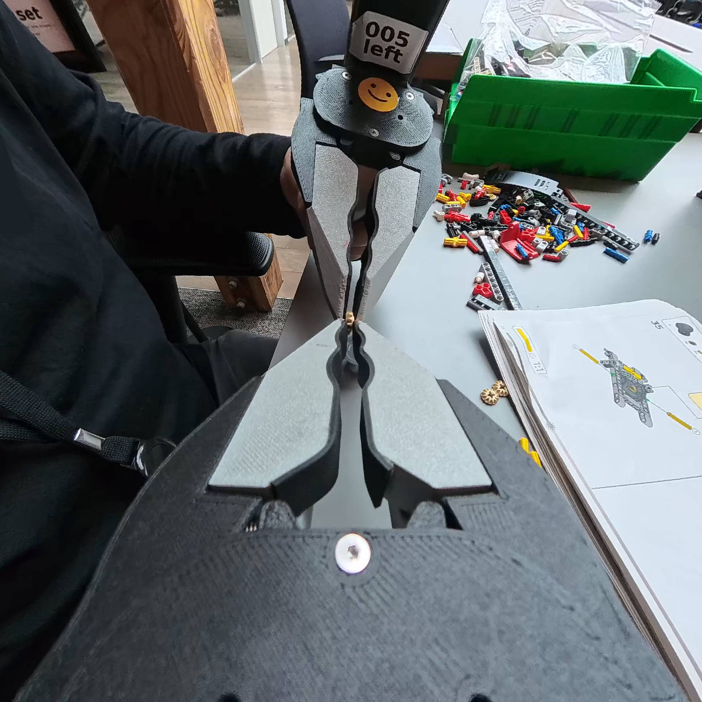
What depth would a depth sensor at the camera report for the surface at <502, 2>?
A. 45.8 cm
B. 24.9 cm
A. 45.8 cm
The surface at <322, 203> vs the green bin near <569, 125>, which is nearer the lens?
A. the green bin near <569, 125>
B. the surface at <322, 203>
B. the surface at <322, 203>
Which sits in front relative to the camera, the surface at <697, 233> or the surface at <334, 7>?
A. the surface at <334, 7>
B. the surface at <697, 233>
B. the surface at <697, 233>
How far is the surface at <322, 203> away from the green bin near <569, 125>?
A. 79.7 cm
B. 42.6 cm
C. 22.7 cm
B. 42.6 cm
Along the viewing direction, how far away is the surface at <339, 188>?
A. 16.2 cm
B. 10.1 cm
A. 16.2 cm
